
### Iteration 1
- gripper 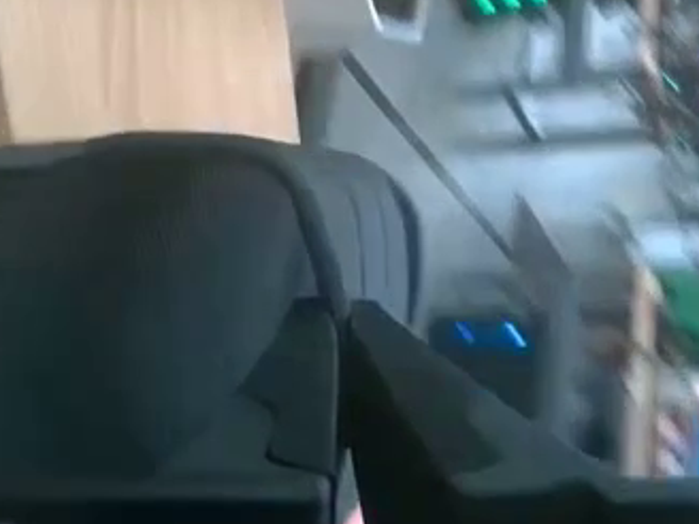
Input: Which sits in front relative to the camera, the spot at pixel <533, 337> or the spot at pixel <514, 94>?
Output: spot at pixel <533, 337>
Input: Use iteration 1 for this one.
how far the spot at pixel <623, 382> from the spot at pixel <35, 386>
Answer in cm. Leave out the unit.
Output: 326
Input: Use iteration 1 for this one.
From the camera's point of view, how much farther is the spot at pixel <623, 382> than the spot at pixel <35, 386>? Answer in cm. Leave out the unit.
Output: 299

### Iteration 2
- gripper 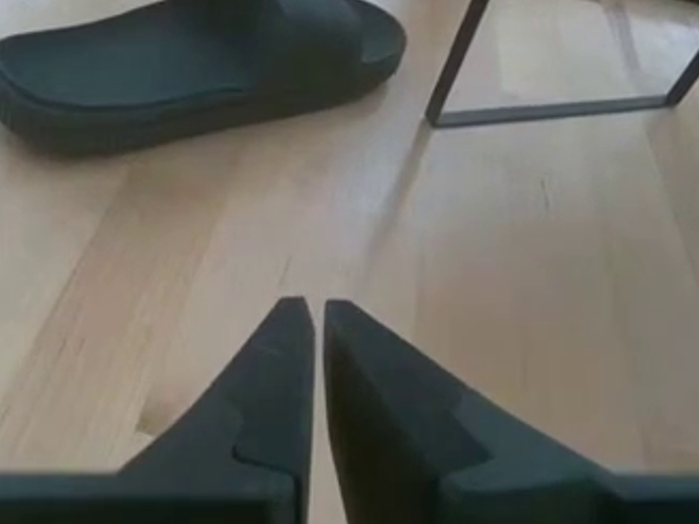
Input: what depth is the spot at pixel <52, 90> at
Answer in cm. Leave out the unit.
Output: 29
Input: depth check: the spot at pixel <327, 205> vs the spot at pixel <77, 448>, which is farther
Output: spot at pixel <327, 205>
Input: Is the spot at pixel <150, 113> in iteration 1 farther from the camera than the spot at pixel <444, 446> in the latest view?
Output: yes
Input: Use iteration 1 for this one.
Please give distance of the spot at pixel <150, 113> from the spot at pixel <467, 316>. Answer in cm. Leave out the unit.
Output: 284
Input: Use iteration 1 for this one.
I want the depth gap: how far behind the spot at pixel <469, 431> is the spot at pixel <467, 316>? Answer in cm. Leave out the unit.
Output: 300
